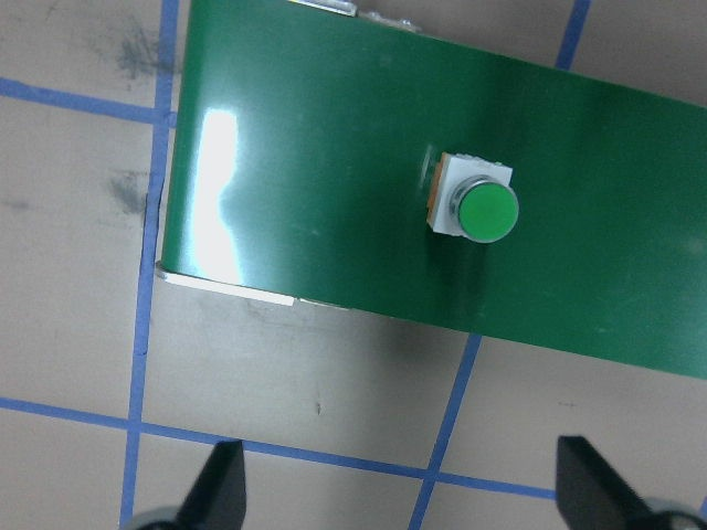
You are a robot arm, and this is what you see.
Operator: What depth does the camera see the surface at <472, 198> at? Reply in plain English.
Robot: About 9.5 inches.
Operator: Is it the button at <475, 204> or the surface at <664, 301> that's closer to the camera? Reply in plain English.
Robot: It looks like the button at <475, 204> is nearer.
Operator: closer to camera: the surface at <594, 87> or the surface at <210, 346>? Reply in plain English.
Robot: The surface at <594, 87> is nearer the lens.
Operator: What's the camera's distance to the surface at <527, 493>? Reply in plain English.
Robot: The surface at <527, 493> sits about 16.8 inches away.
Operator: I need the actual distance from the surface at <472, 198> to the surface at <210, 346>, not the on-screen one. Reply in plain English.
Robot: Close to 9.2 inches.
